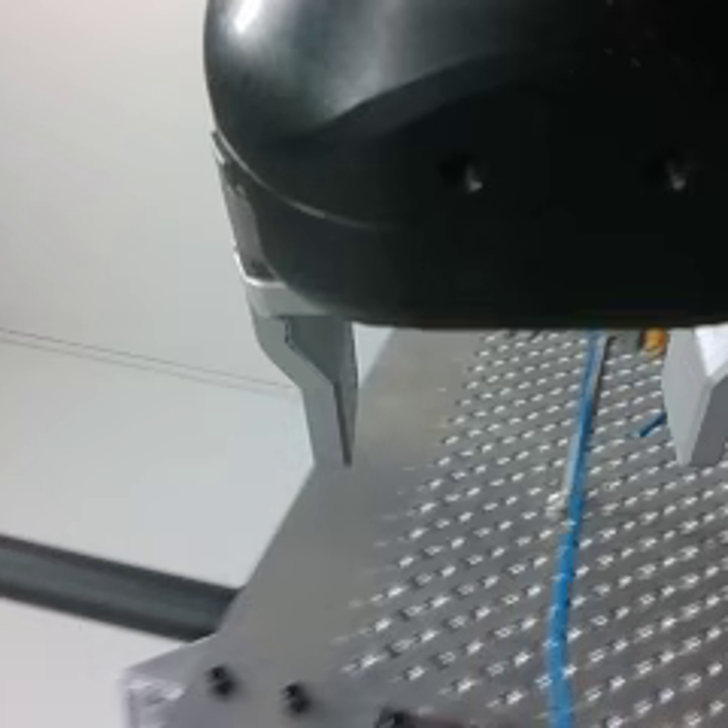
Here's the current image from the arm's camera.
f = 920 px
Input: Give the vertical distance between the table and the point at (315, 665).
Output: 0.0 centimeters
